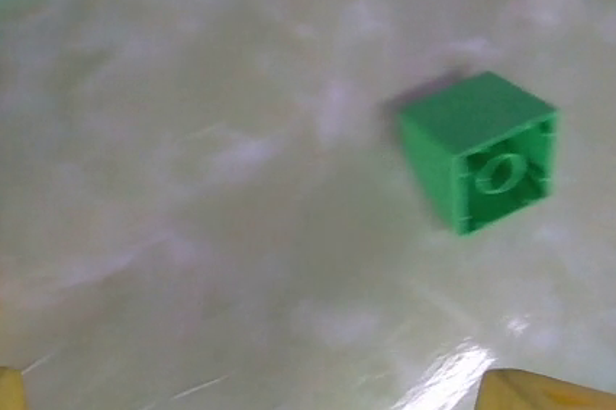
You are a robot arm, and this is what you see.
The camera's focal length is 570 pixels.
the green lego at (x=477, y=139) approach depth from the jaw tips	69 millimeters.
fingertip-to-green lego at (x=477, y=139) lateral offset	59 millimeters right.
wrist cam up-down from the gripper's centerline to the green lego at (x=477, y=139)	10 millimeters up.
